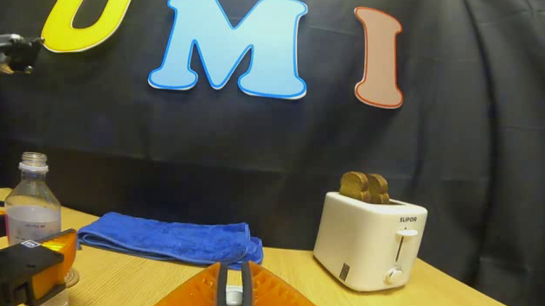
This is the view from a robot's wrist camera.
(1) camera to pixel [106, 288] distance pls
(a) 13.4 cm
(b) 62.3 cm
(c) 28.9 cm
(d) 6.2 cm
Solution: (c) 28.9 cm
(2) How far is pixel [41, 182] located from pixel [376, 297]?
(a) 100.4 cm
(b) 204.9 cm
(c) 49.2 cm
Solution: (c) 49.2 cm
(3) Which is nearer to us in this shot, pixel [376, 297] or pixel [105, 212]?
(a) pixel [376, 297]
(b) pixel [105, 212]
Solution: (a) pixel [376, 297]
(4) does pixel [286, 35] exceed 30 cm in distance from the camera
(a) No
(b) Yes
Solution: (b) Yes
(5) I want to know how far pixel [41, 182] is from the camera.
(a) 30.0 cm
(b) 19.3 cm
Solution: (b) 19.3 cm
